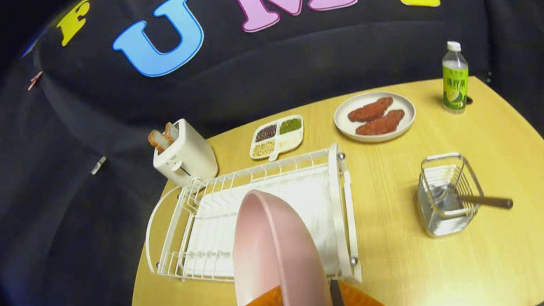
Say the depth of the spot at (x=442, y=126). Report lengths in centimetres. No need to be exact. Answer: 43
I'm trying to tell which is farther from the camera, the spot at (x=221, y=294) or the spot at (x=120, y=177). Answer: spot at (x=120, y=177)
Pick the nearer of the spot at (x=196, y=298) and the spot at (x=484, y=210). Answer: spot at (x=484, y=210)
